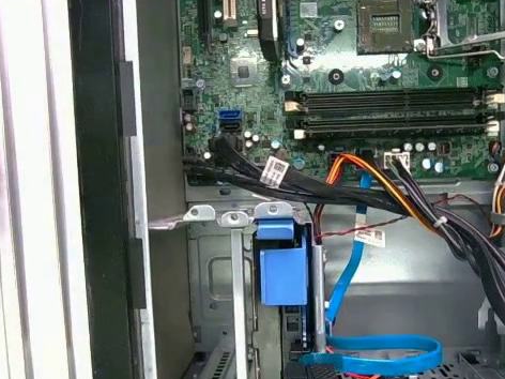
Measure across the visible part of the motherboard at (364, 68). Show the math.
Real size ~ 24.7 cm
Edge pixels: (181, 68), (501, 68)
Apparent size = 501 - 181 = 320 px
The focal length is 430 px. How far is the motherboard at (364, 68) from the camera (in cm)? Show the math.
Distance from the camera = focal length * real size / apparent size = 430 * 24.7 / 320 = 33.2 cm
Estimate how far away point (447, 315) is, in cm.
35.5
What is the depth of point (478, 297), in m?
0.352
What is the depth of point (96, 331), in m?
0.185
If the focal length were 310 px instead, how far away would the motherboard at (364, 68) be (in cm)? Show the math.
Distance from the camera = focal length * real size / apparent size = 310 * 24.7 / 320 = 23.9 cm
